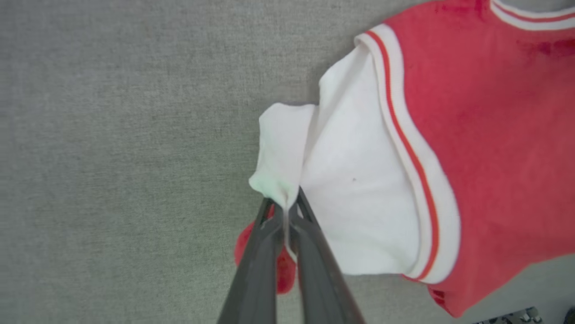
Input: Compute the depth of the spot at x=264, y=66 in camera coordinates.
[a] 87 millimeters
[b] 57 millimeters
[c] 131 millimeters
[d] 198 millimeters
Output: c
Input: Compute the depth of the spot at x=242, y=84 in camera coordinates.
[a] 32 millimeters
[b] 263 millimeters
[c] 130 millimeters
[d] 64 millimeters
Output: c
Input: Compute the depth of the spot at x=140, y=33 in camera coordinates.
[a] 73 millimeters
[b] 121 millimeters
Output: b
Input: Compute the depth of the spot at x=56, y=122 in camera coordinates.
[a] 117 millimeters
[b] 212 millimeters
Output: a
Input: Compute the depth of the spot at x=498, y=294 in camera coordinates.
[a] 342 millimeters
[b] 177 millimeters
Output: b
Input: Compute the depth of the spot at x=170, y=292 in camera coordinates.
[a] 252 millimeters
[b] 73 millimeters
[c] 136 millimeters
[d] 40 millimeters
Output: c
